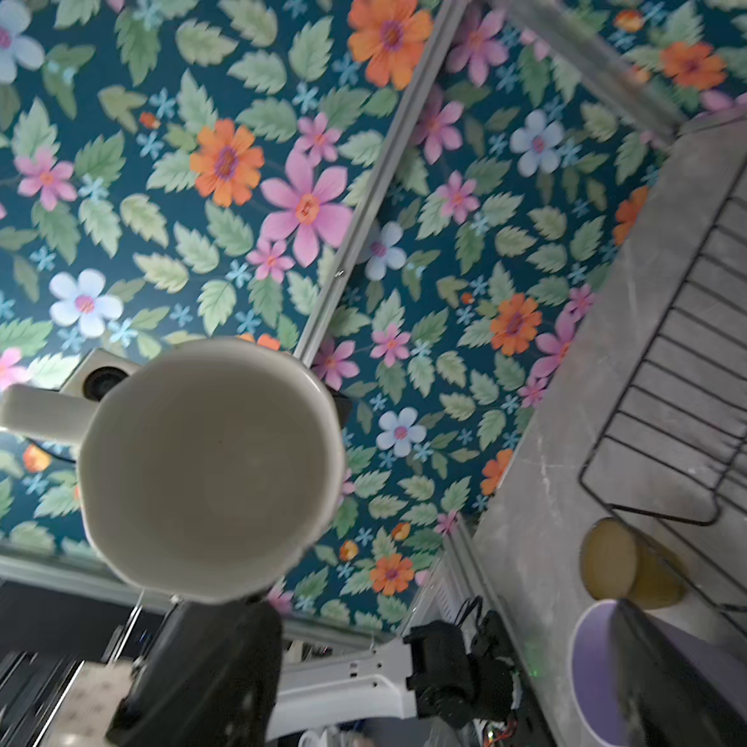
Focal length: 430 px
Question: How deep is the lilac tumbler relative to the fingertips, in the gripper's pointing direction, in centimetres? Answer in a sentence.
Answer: Looking down the gripper's axis, the fingertips are behind the lilac tumbler by 16.1 centimeters.

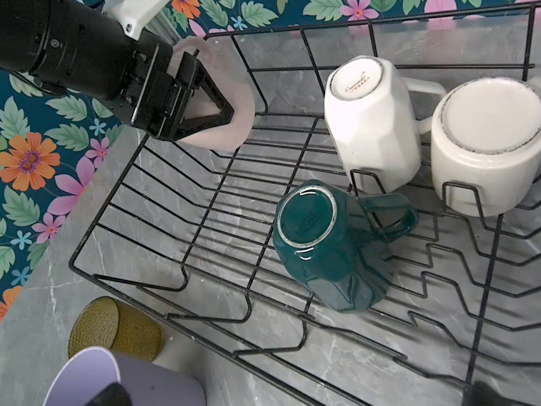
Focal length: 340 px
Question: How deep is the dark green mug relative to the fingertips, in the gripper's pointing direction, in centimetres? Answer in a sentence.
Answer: Looking down the gripper's axis, the fingertips are behind the dark green mug by 13.6 centimeters.

